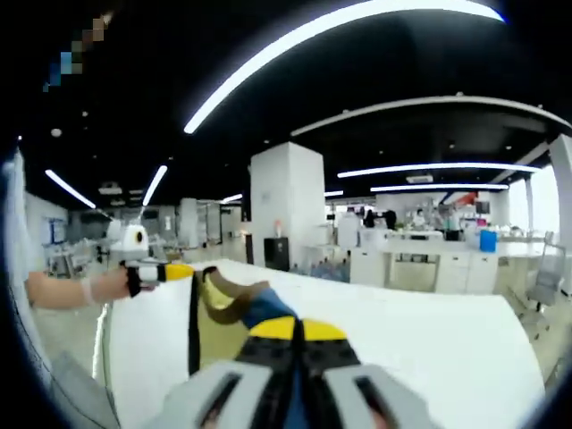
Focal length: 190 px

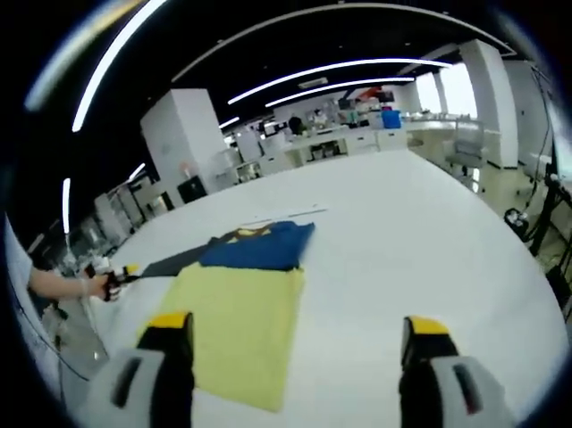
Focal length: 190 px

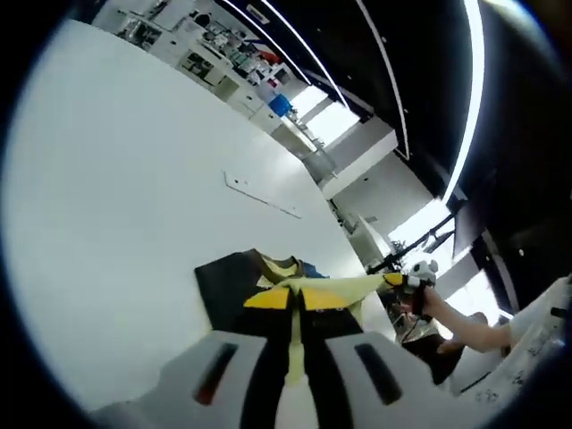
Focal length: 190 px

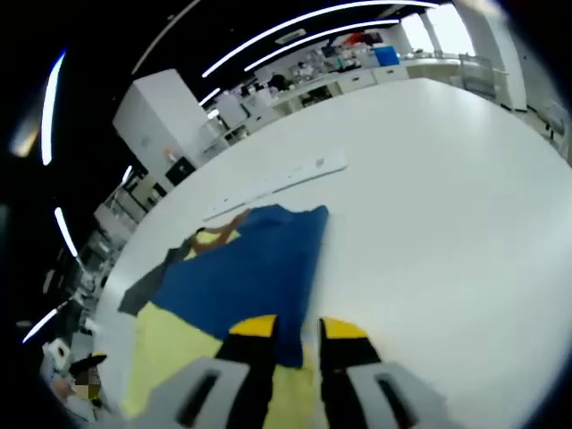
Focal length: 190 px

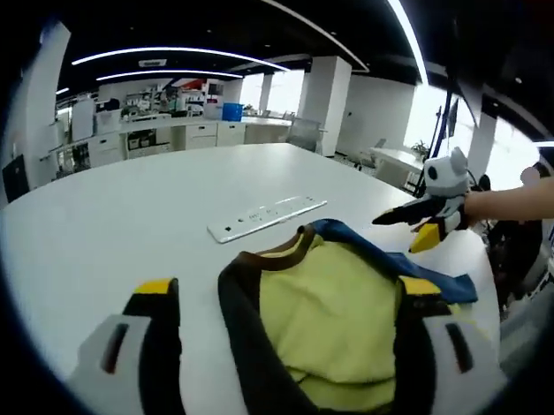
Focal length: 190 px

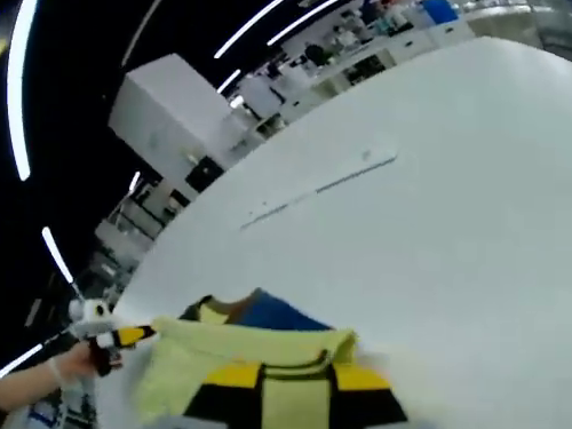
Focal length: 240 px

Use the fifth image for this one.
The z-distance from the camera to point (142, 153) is 121.3 inches.
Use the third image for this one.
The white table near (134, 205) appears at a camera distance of 6.7 inches.
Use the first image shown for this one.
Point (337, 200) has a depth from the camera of 235.1 inches.
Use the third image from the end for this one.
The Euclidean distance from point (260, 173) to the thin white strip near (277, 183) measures 3.9 inches.
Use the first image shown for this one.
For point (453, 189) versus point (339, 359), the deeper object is point (453, 189).
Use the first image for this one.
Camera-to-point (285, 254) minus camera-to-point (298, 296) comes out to 77.3 inches.
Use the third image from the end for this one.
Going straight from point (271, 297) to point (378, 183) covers 6.4 inches.
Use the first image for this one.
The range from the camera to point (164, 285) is 38.3 inches.
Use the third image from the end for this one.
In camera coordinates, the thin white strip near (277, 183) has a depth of 11.8 inches.
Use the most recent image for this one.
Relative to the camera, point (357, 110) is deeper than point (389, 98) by 2.8 inches.
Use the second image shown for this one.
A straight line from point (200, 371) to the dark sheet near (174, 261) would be 17.1 inches long.
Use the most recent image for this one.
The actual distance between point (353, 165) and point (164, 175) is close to 129.6 inches.
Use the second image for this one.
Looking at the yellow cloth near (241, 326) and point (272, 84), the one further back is point (272, 84).
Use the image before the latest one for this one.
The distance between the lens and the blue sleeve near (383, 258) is 9.8 inches.
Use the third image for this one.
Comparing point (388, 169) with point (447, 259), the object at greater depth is point (388, 169).
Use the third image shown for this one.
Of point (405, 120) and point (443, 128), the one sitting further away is point (405, 120).
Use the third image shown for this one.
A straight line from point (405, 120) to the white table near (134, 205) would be 178.3 inches long.
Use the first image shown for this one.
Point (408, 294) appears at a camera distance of 31.0 inches.
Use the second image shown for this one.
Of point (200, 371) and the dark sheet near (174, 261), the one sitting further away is the dark sheet near (174, 261).
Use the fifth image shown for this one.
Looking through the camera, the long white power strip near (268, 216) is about 14.6 inches away.
